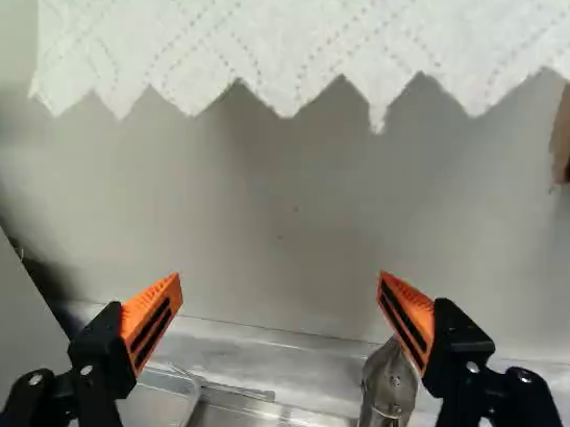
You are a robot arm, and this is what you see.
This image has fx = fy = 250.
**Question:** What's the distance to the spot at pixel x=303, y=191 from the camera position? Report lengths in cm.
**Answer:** 28.0 cm

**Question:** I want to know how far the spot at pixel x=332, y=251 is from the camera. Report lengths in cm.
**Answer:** 30.6 cm

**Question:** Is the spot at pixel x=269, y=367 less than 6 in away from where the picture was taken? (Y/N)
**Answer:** N

